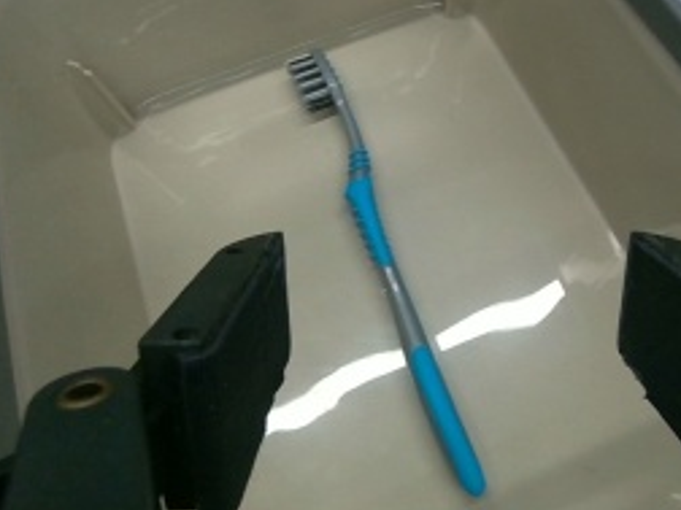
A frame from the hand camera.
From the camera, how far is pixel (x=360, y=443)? Pixel (x=360, y=443) sits about 7.8 in away.
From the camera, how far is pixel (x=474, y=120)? Pixel (x=474, y=120) sits about 9.4 in away.
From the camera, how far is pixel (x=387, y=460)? Pixel (x=387, y=460) sits about 7.7 in away.
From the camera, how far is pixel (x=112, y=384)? Pixel (x=112, y=384) sits about 2.8 in away.
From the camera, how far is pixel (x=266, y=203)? Pixel (x=266, y=203) sits about 9.4 in away.
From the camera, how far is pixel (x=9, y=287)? Pixel (x=9, y=287) sits about 6.2 in away.
